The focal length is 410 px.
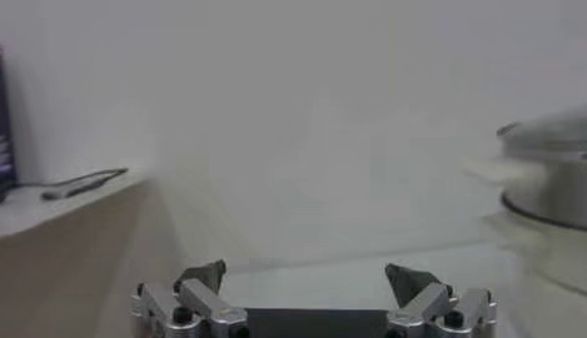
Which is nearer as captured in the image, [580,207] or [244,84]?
[580,207]

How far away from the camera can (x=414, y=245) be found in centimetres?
73.9

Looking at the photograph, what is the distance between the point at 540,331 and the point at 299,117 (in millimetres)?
463

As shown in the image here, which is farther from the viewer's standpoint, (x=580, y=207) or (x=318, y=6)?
(x=318, y=6)

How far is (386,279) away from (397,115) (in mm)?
274

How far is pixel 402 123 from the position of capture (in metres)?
0.709

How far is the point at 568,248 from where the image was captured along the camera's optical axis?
342mm

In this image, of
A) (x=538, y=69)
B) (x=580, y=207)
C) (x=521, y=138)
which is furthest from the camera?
(x=538, y=69)

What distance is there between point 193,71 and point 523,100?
0.565 metres

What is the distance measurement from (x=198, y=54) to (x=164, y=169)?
213 mm

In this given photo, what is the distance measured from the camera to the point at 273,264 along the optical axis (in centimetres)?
75.5

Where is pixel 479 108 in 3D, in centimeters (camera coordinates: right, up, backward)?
(31.6, 10.3, -69.8)

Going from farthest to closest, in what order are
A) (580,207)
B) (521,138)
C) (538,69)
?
(538,69) → (521,138) → (580,207)

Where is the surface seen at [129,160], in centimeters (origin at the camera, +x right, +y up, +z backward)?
(-29.8, 1.5, -74.4)

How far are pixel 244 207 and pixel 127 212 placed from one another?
0.221 meters

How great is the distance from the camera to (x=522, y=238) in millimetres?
372

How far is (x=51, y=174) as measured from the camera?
2.481ft

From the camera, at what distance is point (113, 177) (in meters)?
0.646

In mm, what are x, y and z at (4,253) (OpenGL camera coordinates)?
(-557, -162, -781)

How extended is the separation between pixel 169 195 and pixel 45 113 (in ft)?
0.884

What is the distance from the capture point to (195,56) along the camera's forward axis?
2.326 feet

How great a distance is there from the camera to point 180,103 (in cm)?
72.3
